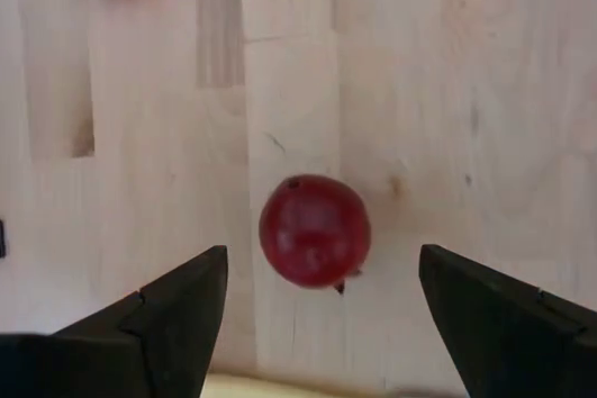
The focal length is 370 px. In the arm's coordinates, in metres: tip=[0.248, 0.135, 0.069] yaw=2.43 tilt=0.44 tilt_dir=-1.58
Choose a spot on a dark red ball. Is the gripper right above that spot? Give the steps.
Dark red ball: at (315, 232)
Going straight down, the gripper lands at: (340, 245)
Error right in the picture ≈ -0.009 m
Error up in the picture ≈ 0.006 m
Picture right, in the arm's axes = (cos(yaw), sin(yaw)) = (cos(2.43), sin(2.43)) = (-0.757, 0.653)
Picture up, in the arm's axes = (-sin(yaw), cos(yaw)) = (-0.653, -0.757)
Move = error right × picture right + error up × picture up = -0.009 × (-0.757, 0.653) + 0.006 × (-0.653, -0.757) = (0.003, -0.010) m
Goal = tip + move = (0.248, 0.135) + (0.003, -0.010) = (0.251, 0.125) m
Distance to move = √(0.003² + (-0.010)²) = 0.010 m
Lined up (within 0.02 m)? 0.010 < 0.02, so yes
